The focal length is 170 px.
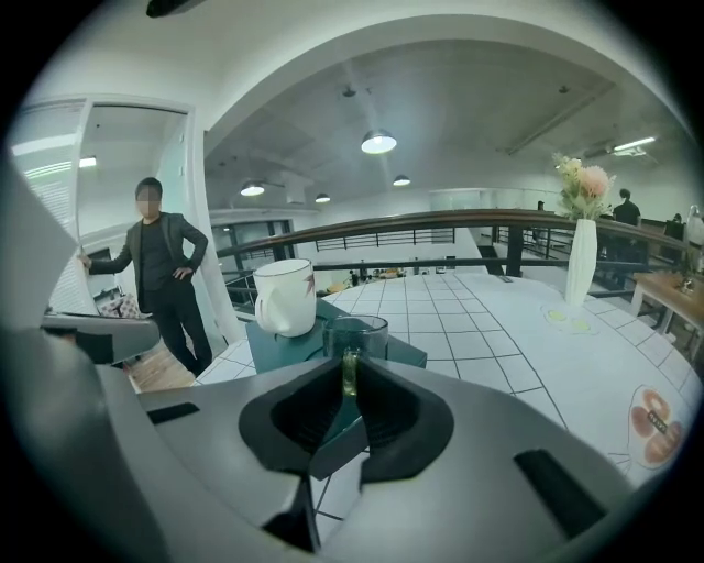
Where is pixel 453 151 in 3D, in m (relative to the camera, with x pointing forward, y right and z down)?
(3.834, 3.077, -3.867)

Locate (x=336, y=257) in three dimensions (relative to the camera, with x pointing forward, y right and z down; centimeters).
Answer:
(687.4, -66.0, -87.9)

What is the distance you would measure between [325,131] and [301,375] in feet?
14.34

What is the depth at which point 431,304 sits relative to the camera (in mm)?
381

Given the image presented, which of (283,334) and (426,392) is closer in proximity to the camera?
(426,392)

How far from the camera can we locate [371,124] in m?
2.90

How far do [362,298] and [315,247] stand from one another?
22.718 feet

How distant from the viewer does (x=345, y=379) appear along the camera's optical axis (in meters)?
0.10

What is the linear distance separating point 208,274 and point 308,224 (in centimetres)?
596.2

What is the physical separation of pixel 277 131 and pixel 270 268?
3.96 m

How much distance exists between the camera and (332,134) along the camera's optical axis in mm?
3083

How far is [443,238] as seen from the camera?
549.8 cm

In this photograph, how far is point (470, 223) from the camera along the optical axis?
0.60 meters

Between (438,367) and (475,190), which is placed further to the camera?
(475,190)

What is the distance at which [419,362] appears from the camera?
0.15m

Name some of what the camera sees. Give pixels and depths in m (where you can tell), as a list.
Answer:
- person (165, 275)
- glass cup (355, 334)
- white mug (287, 294): 0.180 m
- dark railing (440, 219): 0.638 m
- tray (402, 350): 0.165 m
- round table (472, 320): 0.288 m

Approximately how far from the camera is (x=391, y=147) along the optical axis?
199.6cm

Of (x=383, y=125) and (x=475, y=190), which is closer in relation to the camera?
(x=383, y=125)
